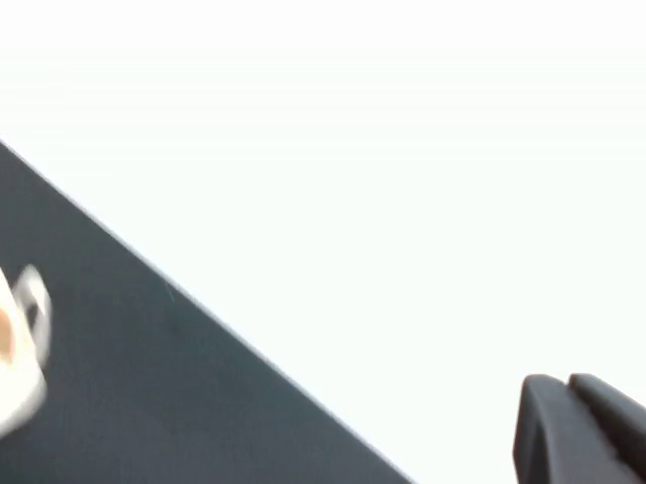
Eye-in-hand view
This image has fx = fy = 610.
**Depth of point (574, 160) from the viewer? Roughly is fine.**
56 centimeters

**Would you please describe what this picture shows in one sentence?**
A white mug-like object with a handle, partly cut off at the left edge, sits on a dark surface whose diagonal edge borders a bright white area, with dark gripper fingers visible at the lower right.

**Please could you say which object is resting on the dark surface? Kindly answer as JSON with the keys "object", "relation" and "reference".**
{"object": "white mug", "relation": "on", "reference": "dark surface"}

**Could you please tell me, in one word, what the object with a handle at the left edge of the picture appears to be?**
Mug

